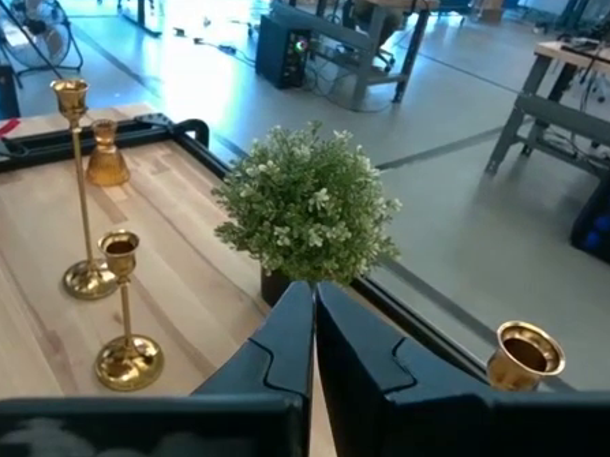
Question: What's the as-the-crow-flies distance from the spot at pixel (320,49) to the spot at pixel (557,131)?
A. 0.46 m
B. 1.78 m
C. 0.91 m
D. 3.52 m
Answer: B.

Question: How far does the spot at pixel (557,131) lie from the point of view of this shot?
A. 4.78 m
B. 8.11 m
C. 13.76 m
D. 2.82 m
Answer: D.

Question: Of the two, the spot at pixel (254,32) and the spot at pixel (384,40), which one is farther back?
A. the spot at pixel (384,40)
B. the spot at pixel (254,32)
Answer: B.

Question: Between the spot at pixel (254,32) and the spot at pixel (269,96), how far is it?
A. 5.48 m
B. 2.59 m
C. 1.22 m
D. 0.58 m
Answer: C.

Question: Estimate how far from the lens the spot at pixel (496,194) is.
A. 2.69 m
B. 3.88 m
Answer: A.

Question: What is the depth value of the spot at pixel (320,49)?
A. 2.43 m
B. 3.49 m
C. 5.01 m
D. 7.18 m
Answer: B.

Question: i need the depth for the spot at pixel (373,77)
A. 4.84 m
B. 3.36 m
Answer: B.

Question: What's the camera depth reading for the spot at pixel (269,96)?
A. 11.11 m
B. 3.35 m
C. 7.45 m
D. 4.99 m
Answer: B.

